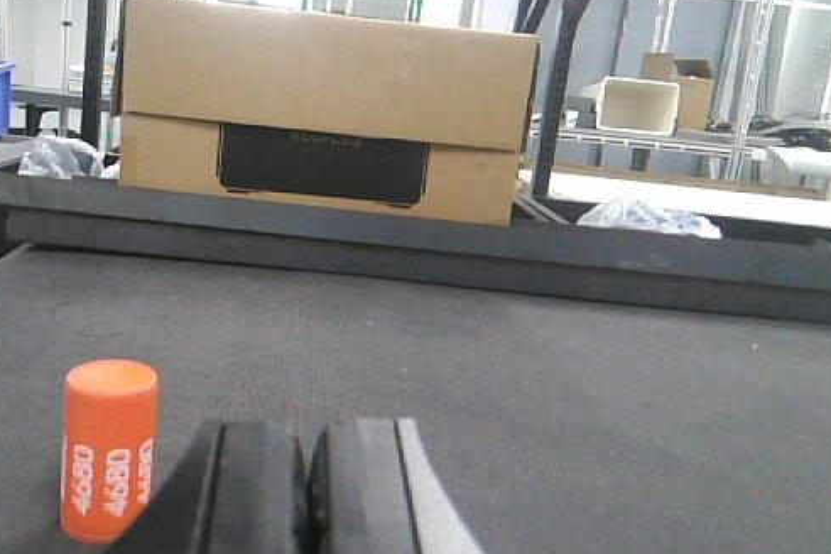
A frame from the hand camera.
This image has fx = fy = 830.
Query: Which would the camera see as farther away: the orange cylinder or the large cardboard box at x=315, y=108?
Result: The large cardboard box.
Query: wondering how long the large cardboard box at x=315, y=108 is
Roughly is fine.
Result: About 18 inches.
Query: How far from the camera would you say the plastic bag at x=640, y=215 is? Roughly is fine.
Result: About 68 inches.
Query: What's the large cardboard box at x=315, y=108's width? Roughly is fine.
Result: About 8 inches.
